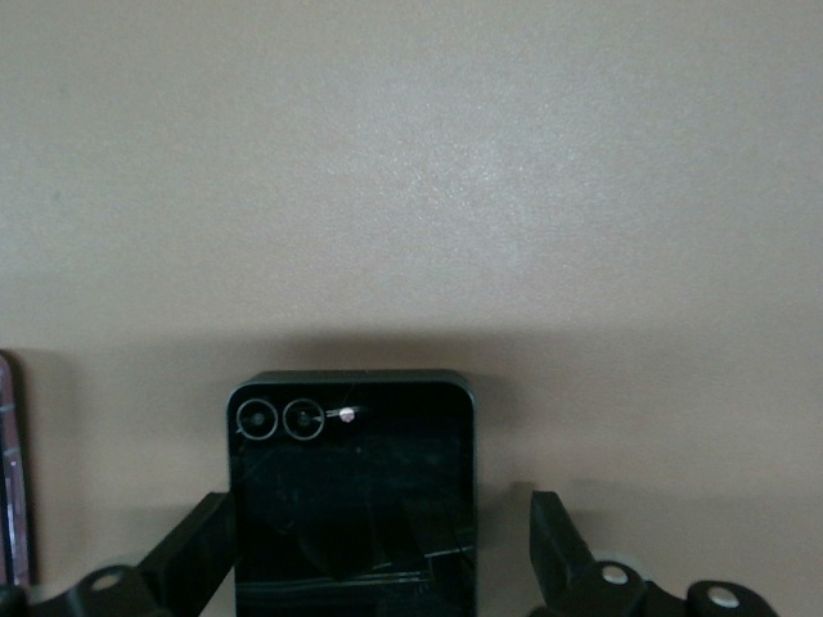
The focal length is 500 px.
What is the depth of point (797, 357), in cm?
15.0
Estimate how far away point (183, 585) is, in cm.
11.8
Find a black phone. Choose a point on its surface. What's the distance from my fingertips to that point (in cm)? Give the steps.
Where the fingertips would meet: pixel (384, 502), depth ~ 16.4 cm
Black phone: pixel (352, 465), depth ~ 14.2 cm
Ahead = object depth - fingertip depth = 14.2 - 16.4 = -2.2 cm
Right of the fingertips ~ -0.7 cm
Down from the fingertips ~ -1.9 cm
Total distance = sqrt(ahead**2 + right**2 + down**2) = sqrt((-2.2)**2 + (-0.7)**2 + (-1.9)**2) = 3.0 cm
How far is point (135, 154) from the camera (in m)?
0.151
